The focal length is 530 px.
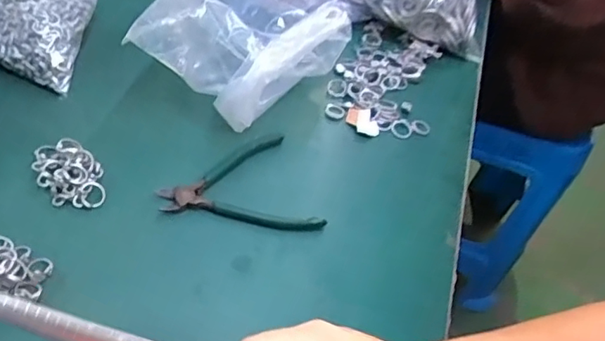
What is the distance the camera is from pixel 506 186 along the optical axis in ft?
4.818

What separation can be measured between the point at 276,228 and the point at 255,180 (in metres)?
0.056

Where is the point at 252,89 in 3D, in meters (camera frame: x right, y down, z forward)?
(-0.049, -0.073, 0.503)

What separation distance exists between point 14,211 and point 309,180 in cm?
27.8

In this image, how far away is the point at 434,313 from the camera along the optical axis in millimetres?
457

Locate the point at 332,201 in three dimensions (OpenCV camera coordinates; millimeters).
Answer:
(25, 31, 518)

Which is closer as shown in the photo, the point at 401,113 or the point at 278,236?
the point at 278,236

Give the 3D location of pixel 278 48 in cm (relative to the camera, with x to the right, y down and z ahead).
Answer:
(-2.5, -10.8, 50.6)

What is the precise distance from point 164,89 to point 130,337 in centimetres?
40.4

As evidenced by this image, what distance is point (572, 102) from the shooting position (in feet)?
3.044

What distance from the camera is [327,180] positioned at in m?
0.536

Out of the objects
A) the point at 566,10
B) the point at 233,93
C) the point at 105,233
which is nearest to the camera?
the point at 105,233

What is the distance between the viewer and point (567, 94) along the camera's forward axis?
91.3 centimetres

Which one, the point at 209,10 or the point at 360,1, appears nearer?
the point at 209,10

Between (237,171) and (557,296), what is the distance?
3.569ft

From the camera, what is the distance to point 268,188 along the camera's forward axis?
1.655 feet

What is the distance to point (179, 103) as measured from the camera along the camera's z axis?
0.579 m

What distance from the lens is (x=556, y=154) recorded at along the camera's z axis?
1.022 m

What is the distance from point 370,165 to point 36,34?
1.196ft

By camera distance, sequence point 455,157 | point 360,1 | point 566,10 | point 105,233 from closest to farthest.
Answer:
point 105,233, point 455,157, point 360,1, point 566,10

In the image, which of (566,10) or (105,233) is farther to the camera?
(566,10)

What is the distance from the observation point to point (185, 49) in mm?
520

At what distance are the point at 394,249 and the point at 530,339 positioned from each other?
0.541 feet
